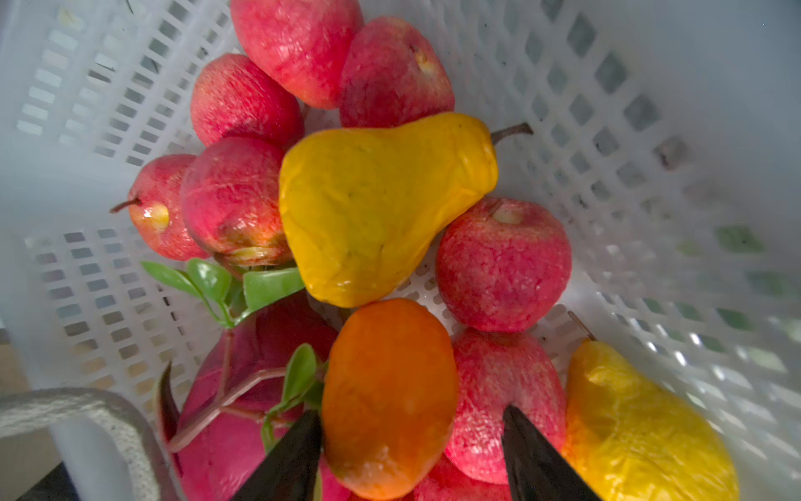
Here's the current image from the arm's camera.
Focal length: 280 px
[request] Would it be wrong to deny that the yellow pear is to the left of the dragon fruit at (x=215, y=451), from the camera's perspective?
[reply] No.
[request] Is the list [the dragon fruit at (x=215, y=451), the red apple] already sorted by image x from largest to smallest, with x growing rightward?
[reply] No.
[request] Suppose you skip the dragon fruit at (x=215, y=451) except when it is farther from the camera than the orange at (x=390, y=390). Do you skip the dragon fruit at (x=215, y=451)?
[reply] No.
